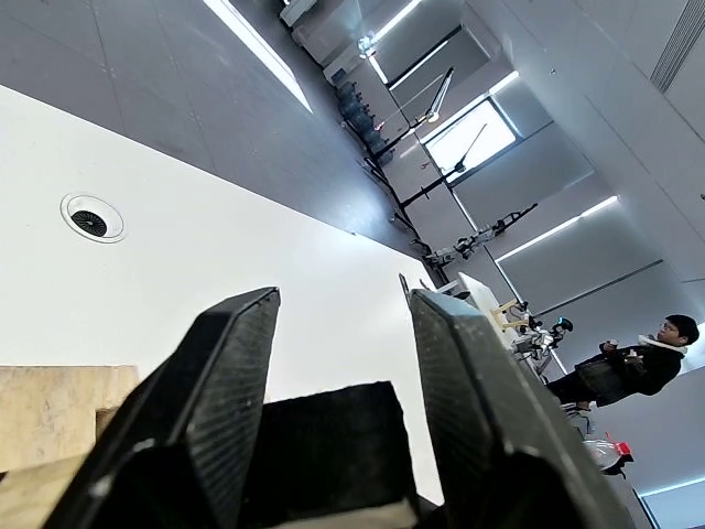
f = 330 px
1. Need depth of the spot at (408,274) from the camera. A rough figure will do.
Approx. 125 cm.
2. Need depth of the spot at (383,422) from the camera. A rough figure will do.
Approx. 9 cm.
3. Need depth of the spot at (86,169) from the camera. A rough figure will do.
Approx. 34 cm.
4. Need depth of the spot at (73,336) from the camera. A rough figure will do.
Approx. 26 cm.
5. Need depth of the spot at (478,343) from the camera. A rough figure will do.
Approx. 7 cm.
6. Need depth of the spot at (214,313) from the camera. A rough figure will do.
Approx. 7 cm.
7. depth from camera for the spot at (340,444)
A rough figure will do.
Approx. 9 cm.
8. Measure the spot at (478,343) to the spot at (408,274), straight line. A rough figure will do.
Approx. 120 cm.
